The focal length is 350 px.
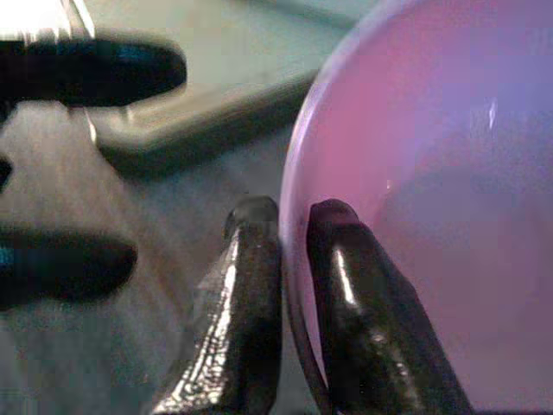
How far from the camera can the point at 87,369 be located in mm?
122

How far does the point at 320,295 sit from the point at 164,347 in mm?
80

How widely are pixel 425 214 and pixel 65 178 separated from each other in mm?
172

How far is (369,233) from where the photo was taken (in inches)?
2.87

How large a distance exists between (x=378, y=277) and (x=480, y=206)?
8.7 centimetres

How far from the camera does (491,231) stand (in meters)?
0.13

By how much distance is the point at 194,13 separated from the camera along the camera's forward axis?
23.2 centimetres

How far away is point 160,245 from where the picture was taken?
15.1cm

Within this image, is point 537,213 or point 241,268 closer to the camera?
point 241,268

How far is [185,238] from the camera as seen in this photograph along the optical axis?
0.500 ft

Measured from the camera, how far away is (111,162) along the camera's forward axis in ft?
0.58

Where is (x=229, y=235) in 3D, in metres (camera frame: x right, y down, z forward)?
(-0.010, 0.007, 0.073)

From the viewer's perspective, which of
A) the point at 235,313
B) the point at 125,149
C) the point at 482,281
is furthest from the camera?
the point at 125,149

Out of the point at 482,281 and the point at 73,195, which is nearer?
the point at 482,281

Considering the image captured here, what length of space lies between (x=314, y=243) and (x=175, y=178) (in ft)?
0.38

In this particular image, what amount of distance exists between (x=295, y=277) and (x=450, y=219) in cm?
7.7

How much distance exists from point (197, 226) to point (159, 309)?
0.04 meters

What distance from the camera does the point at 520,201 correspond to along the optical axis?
0.13 meters

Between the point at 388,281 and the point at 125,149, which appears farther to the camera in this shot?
the point at 125,149

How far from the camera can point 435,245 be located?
124mm

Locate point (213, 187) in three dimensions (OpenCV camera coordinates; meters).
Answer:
(-0.030, -0.007, 0.168)

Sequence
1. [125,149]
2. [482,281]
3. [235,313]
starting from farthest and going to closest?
[125,149], [482,281], [235,313]

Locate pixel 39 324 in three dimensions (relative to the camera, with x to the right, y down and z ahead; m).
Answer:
(-0.090, 0.047, 0.133)
